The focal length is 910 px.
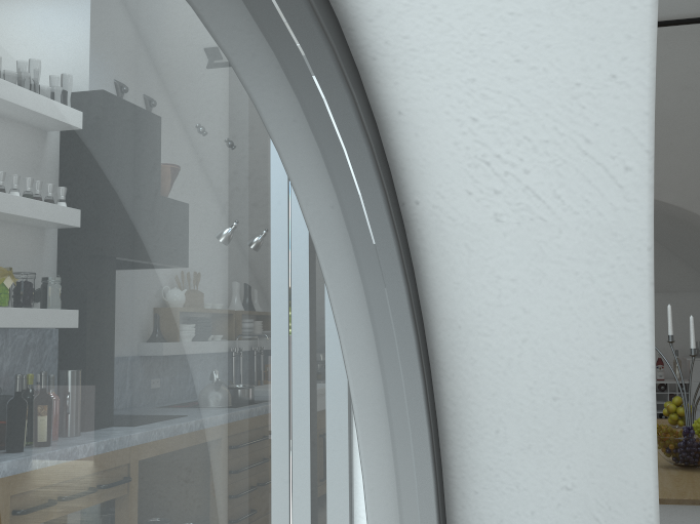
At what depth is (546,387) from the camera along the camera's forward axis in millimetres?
1068

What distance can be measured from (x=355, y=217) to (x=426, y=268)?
13.2 m

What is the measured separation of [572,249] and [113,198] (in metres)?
33.9

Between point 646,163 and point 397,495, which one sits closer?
point 646,163

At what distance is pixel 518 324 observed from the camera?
1.04 meters

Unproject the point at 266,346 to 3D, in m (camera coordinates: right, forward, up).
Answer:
(-2.84, 31.21, -2.86)

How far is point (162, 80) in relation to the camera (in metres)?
33.1

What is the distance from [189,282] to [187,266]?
80 centimetres

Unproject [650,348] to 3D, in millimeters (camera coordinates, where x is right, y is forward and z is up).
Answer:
(336, 1010, -96)

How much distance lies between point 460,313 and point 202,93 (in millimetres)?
32297

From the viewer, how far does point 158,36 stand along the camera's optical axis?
32.7 meters

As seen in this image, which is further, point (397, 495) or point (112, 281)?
point (112, 281)

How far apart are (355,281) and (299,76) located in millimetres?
3504

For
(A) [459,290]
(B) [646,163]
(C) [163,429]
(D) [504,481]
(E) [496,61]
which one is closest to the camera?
(E) [496,61]

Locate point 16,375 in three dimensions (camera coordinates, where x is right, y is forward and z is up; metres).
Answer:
(-11.96, 33.31, -4.08)

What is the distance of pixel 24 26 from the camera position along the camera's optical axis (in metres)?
33.0

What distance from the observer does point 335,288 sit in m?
14.6

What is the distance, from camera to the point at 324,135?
14588 mm

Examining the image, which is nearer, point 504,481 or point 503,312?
point 503,312

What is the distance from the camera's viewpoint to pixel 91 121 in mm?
33387

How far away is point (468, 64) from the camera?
2.61 feet

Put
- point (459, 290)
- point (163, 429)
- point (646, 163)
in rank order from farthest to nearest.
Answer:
1. point (163, 429)
2. point (459, 290)
3. point (646, 163)

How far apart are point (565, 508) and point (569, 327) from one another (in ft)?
0.81
